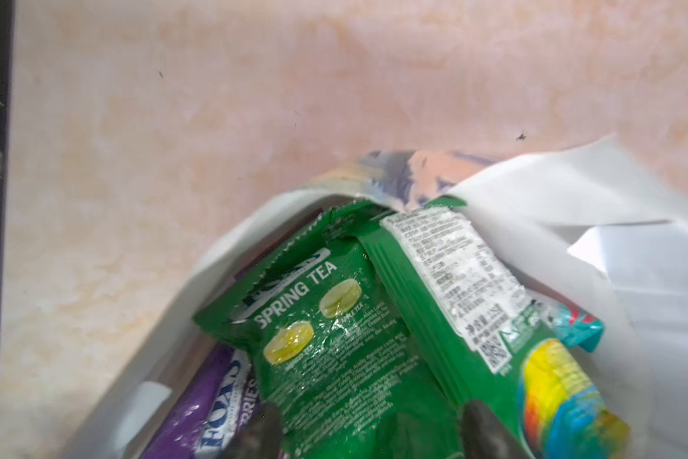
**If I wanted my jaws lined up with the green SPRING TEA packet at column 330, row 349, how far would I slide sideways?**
Left: 14 mm

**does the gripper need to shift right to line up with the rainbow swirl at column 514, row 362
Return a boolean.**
True

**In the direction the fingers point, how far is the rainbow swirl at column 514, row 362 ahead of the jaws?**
Around 24 mm

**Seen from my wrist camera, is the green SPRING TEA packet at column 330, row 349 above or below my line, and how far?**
Up: 4 mm

